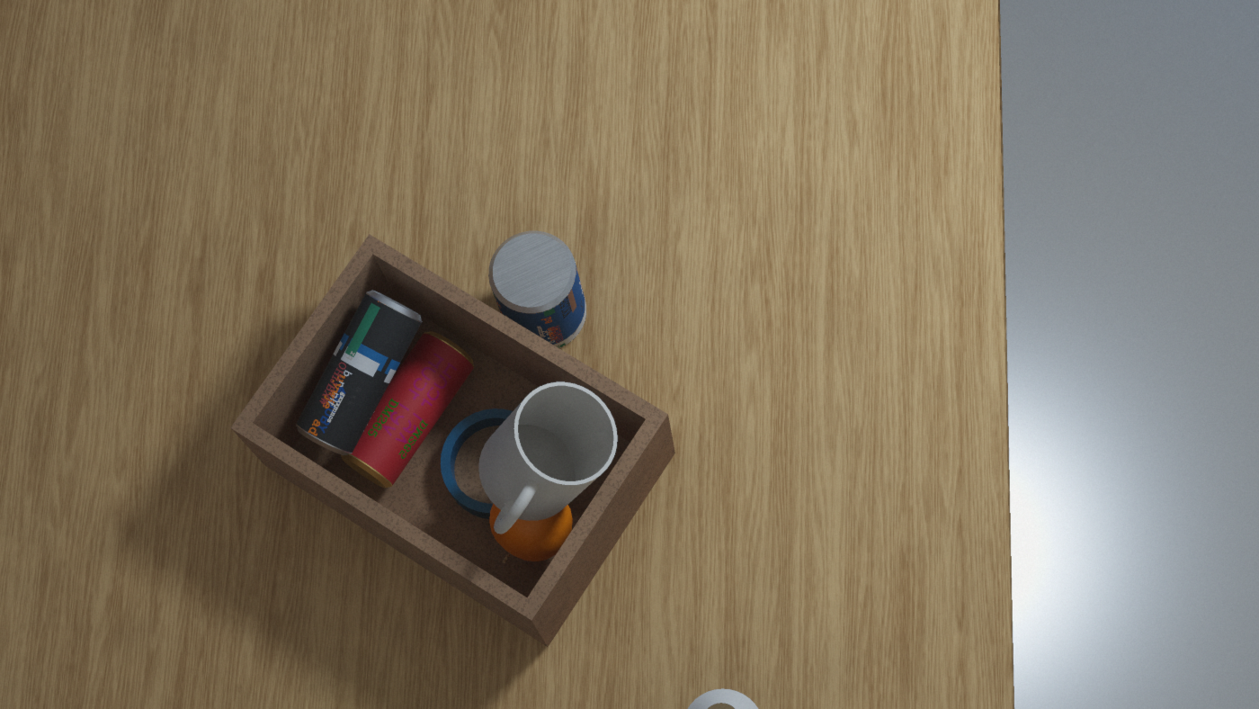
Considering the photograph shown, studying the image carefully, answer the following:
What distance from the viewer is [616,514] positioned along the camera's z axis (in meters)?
1.734

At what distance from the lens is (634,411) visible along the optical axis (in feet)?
5.602

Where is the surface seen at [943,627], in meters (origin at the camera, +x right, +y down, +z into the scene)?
(0.263, 0.228, 1.756)

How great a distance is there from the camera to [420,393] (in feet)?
5.885

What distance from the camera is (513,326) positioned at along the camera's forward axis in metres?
1.737

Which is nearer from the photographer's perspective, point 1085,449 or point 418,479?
point 418,479

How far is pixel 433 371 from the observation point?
1.799 metres

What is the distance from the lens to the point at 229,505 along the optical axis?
1.832m

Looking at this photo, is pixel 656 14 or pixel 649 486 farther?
pixel 656 14

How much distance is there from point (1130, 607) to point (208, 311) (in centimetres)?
110.8

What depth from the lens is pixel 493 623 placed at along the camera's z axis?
1.783 m

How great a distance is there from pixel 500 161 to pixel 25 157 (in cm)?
44.5

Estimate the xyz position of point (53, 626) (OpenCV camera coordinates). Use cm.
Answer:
(-49.6, 23.4, 180.9)

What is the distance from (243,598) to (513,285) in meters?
0.359

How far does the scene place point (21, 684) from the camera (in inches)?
70.70

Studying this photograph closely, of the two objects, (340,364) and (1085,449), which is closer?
(340,364)

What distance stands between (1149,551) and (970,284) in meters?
0.677
